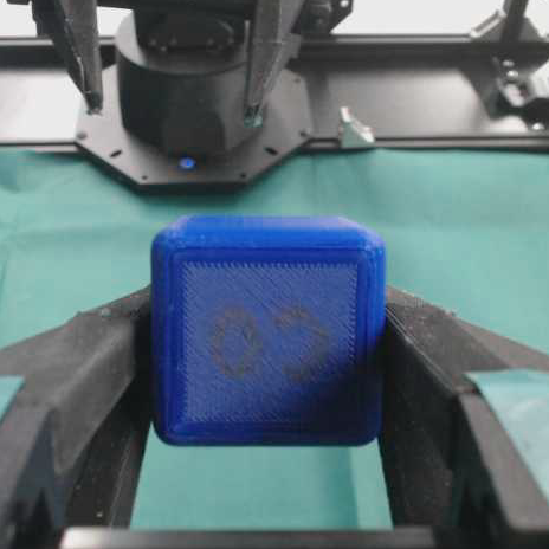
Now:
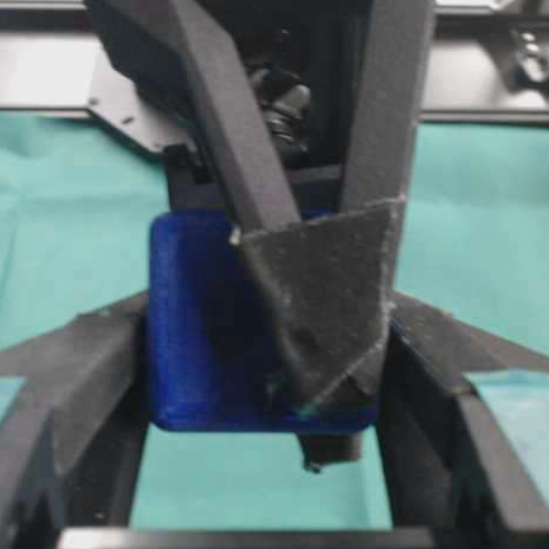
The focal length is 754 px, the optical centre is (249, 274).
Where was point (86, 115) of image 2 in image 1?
[75, 149]
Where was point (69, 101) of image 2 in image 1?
[57, 135]
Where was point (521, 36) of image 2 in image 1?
[501, 63]
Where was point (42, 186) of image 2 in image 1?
[32, 220]
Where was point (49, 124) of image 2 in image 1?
[38, 159]
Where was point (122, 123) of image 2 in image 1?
[110, 156]
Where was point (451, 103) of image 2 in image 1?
[434, 130]
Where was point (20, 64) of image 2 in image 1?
[9, 100]
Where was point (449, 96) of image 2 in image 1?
[431, 123]
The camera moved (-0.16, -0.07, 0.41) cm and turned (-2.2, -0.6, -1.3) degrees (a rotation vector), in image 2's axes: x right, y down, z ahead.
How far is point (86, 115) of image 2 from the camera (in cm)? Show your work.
In image 1: (75, 149)
Lens distortion: small
With the camera's turn undone = (75, 149) rotated by (2.2, 0.6, 1.3) degrees = (85, 116)
Shift in x = 85 - 86 = -1 px, too small to triangulate
Estimated depth ~ 60.7 cm
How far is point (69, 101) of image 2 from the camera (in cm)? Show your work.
In image 1: (57, 135)
Lens distortion: small
With the camera's turn undone = (57, 135) rotated by (2.2, 0.6, 1.3) degrees = (67, 101)
Shift in x = 67 - 69 = -2 px, too small to triangulate
Estimated depth ~ 62.2 cm
